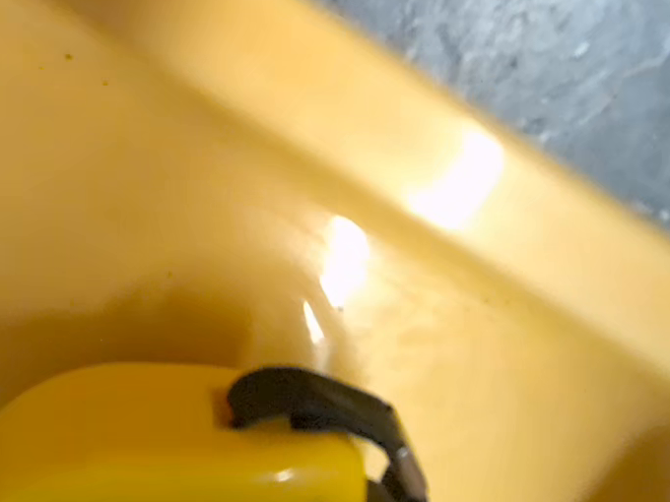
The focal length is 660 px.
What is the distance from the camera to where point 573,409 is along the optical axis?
0.420ft

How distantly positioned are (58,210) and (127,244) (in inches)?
0.45

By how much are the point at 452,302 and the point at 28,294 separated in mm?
65

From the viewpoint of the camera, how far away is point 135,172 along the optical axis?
9.1 cm

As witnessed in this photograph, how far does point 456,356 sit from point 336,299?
0.072ft

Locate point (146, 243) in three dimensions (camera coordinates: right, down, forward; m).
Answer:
(-0.028, -0.001, 0.096)

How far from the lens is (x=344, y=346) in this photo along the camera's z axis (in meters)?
0.112

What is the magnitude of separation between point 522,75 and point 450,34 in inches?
0.49

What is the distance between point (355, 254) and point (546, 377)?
0.038 metres

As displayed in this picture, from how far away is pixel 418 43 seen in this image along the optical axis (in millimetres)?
100

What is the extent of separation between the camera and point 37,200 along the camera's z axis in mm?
88

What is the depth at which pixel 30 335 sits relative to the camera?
0.096 m

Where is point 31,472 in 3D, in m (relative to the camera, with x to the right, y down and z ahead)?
(-0.034, 0.024, 0.072)

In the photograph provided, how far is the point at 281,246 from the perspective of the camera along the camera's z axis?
0.102 metres

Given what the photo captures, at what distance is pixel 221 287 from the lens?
10.2 cm

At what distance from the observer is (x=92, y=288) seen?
96 mm

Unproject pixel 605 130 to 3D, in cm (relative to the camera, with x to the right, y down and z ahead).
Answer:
(3.8, -1.8, 11.4)
